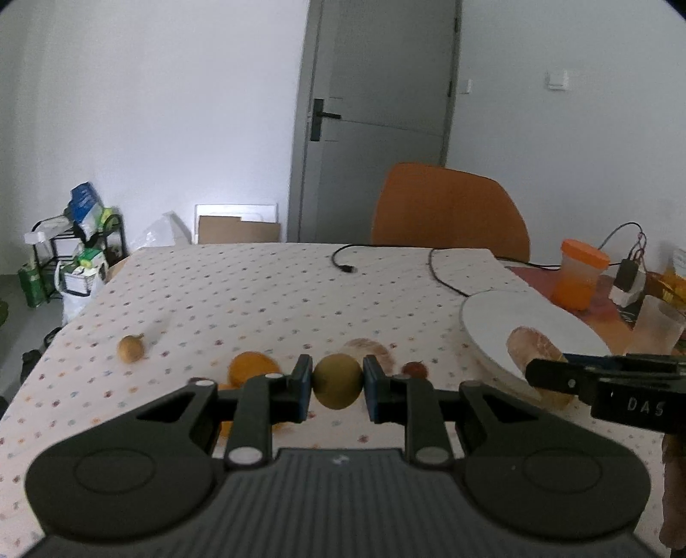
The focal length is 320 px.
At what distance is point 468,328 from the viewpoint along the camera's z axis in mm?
312

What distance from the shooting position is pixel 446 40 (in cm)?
138.9

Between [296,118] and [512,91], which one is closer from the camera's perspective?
[512,91]

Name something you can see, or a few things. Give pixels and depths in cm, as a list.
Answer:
- round fruit [337, 381]: 13.8 cm

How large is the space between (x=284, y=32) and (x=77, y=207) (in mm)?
1442

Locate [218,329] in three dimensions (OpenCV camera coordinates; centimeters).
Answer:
(-13.2, 4.5, 32.2)

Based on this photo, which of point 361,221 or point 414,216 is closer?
point 414,216

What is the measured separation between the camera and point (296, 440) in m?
0.213

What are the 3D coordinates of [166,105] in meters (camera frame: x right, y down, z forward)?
(-0.937, -0.971, 1.320)

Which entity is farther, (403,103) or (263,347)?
(403,103)

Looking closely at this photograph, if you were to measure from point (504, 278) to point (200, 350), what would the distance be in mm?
510

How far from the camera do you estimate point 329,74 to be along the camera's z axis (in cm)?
140.9

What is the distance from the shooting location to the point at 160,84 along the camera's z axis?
125.1cm

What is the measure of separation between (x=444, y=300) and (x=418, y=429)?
38.0 centimetres

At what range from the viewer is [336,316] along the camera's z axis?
1.213 feet

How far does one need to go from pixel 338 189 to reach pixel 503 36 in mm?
1248

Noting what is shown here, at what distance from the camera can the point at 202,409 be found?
78mm

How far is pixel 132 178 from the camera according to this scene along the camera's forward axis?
144.7 centimetres
